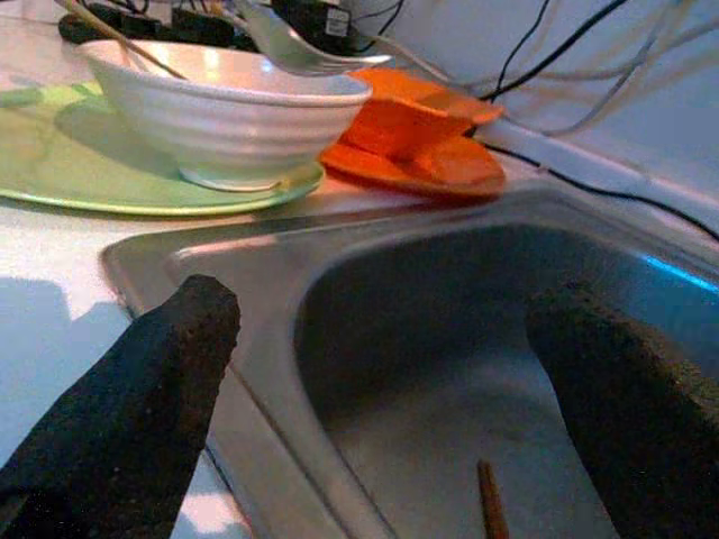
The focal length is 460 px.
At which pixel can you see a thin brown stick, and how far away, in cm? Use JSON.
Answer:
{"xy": [491, 502], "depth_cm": 33.4}

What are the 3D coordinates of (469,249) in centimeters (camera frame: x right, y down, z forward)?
(8.1, -1.1, 33.7)

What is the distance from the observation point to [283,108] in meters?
0.21

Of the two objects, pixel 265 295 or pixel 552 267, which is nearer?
pixel 265 295

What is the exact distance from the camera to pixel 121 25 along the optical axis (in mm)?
552

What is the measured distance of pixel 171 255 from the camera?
0.20 metres

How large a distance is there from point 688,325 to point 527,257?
0.424 feet

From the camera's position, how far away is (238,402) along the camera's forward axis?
142mm

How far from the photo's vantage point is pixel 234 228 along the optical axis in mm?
234

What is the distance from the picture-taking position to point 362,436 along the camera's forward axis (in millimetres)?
341

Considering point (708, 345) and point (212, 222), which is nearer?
point (212, 222)

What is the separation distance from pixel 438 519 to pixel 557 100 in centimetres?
42.3

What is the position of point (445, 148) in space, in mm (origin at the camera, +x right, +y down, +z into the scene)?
(81, -111, 431)

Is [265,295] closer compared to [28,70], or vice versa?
[265,295]

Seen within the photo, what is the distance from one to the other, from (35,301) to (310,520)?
127mm

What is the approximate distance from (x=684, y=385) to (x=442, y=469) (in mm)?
318

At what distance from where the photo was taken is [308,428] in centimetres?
14.1

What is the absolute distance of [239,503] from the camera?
0.377ft
